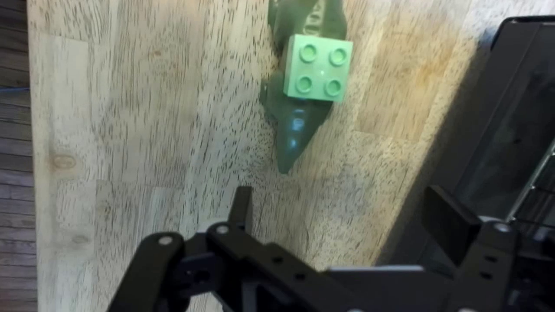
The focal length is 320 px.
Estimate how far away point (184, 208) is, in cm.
26.3
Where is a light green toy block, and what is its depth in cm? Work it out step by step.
Pixel: (318, 55)
Opposite edges: (313, 98), (321, 37)
Size in the image = sqrt((321 - 313)^2 + (98 - 37)^2) = 62 px
True size: about 3.2 cm
Distance = focal length * true size / size in the image = 320 * 3.2 / 62 = 16.5 cm
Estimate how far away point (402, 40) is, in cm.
24.7
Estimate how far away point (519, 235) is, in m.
0.111
